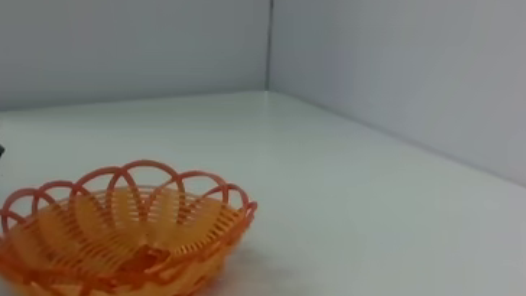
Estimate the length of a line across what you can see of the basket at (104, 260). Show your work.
Physical span ≈ 13.1 cm
Edge pixels: (7, 281), (253, 215)
Apparent span = √((253 − 7)² + (281 − 215)²) = 255 px
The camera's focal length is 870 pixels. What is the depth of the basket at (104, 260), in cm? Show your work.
Depth = focal length × physical span ÷ apparent span = 870 × 13.1 ÷ 255 = 44.7 cm
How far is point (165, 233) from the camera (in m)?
0.483
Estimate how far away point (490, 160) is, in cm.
68.5
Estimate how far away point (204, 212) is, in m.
0.478
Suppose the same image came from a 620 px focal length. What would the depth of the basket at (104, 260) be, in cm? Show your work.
Depth = focal length × physical span ÷ apparent span = 620 × 13.1 ÷ 255 = 31.9 cm
